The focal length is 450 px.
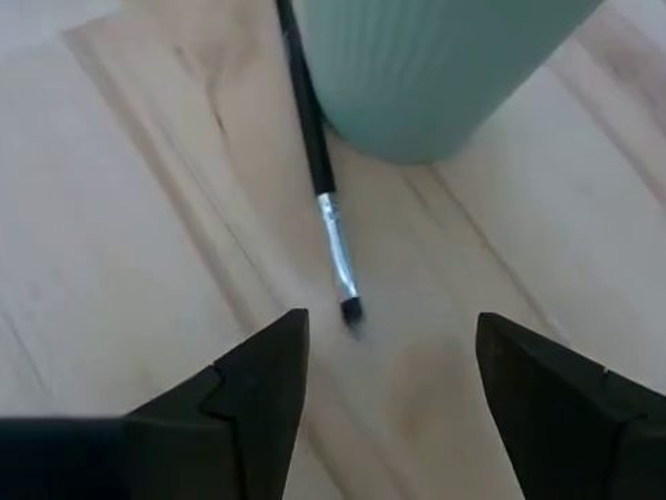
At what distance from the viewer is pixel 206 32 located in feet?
0.488

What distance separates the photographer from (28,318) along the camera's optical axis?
4.59 inches

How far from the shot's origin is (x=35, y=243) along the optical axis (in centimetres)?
12.3

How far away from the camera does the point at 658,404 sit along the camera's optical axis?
60 mm

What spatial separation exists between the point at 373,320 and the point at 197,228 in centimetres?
5.5

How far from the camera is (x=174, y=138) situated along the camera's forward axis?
0.136m

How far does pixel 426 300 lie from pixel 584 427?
65mm

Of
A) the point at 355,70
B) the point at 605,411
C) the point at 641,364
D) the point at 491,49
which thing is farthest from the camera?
the point at 641,364

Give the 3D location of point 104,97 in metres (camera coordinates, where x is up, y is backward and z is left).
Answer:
(0.045, -0.138, 0.068)

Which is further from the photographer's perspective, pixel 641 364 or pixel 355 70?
pixel 641 364

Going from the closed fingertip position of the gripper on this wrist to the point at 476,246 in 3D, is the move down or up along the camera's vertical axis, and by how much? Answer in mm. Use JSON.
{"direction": "up", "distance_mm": 20}

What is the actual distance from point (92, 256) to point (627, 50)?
0.638 feet

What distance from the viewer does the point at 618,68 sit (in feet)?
0.526

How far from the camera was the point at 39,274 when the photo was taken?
0.120 m

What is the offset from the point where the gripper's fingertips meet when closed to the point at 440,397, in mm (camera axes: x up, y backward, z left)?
(-20, -10, -13)

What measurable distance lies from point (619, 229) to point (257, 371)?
0.411 feet

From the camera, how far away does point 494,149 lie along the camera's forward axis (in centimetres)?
14.4

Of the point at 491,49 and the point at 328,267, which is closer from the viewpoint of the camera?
the point at 491,49

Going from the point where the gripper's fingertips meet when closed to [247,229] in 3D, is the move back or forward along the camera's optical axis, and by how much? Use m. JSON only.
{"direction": "forward", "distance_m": 0.021}

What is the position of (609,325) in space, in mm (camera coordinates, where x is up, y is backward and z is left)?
(-22, -129, -82)

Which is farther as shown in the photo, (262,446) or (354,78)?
(354,78)

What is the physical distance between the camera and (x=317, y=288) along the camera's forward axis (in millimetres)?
125

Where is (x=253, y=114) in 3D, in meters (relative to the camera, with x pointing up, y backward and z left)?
(0.042, -0.141, 0.024)

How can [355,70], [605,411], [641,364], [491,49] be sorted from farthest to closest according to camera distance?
[641,364]
[355,70]
[491,49]
[605,411]

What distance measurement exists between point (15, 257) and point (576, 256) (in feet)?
0.519

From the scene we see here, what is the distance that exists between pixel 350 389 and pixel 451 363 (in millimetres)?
29

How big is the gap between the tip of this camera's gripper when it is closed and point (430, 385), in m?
0.023
